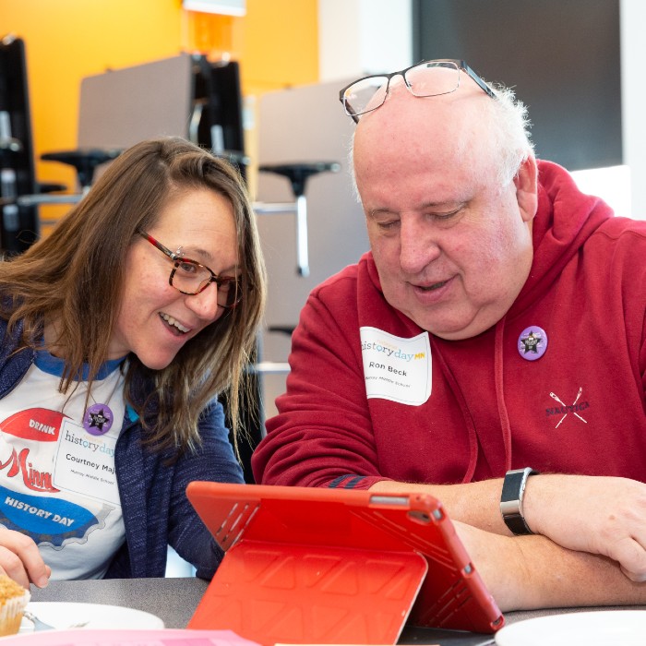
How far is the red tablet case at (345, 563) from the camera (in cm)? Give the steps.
Edges: (187, 625), (503, 625)
Physical size ≈ 22.3 cm
Size in pixels = 503 − 187 = 316 px
Focal length ≈ 1480 px
Depth = focal length × physical size / size in pixels = 1480 × 22.3 / 316 = 104.4 cm
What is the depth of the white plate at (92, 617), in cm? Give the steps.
Edges: (22, 619), (162, 619)
Physical size ≈ 10.5 cm
Size in pixels = 162 − 22 = 140 px
Depth = focal length × physical size / size in pixels = 1480 × 10.5 / 140 = 111.0 cm
